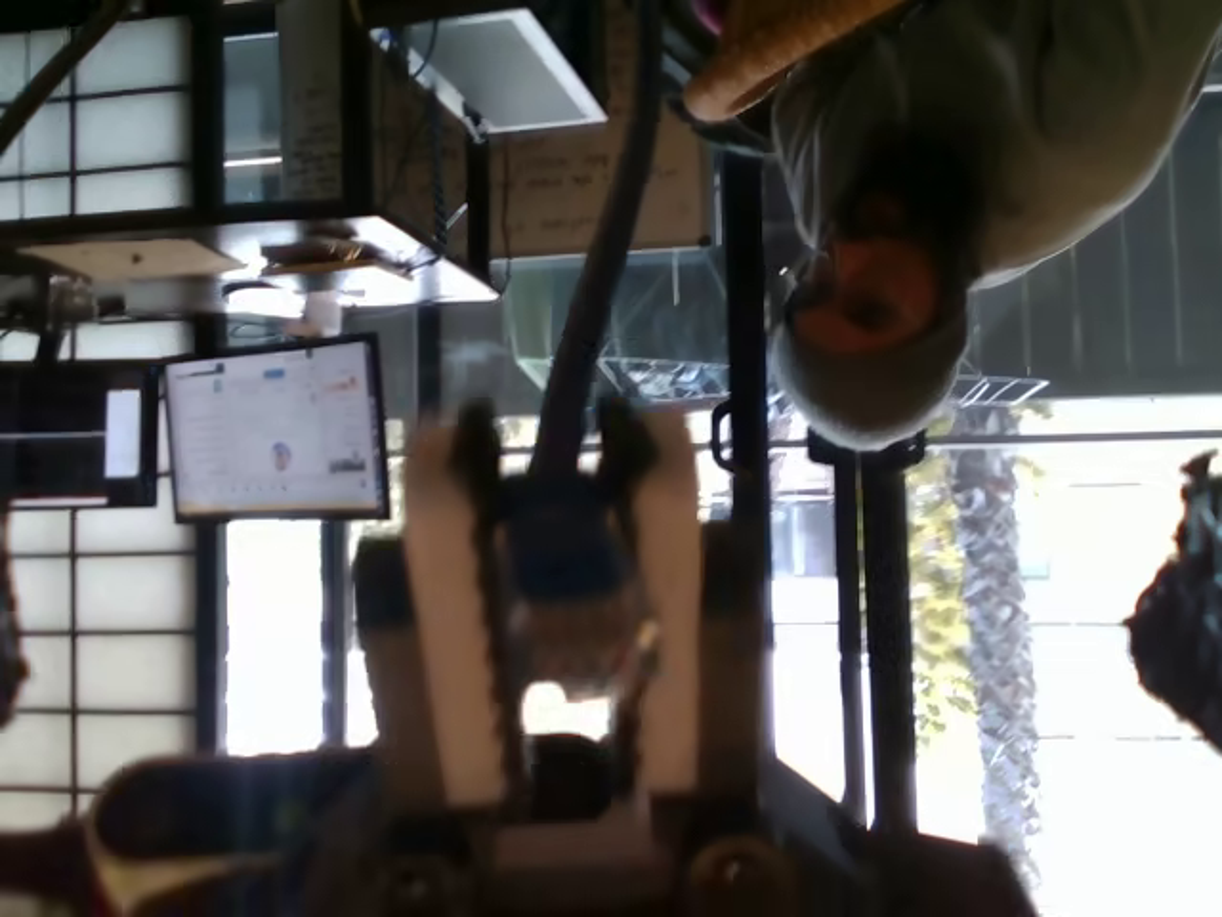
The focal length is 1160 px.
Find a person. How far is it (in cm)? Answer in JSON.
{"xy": [953, 153], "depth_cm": 118.8}
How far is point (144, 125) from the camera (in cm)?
246.7
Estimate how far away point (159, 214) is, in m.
1.707
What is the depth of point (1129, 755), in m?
3.093
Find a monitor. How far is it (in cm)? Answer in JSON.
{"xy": [273, 430], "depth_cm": 211.6}
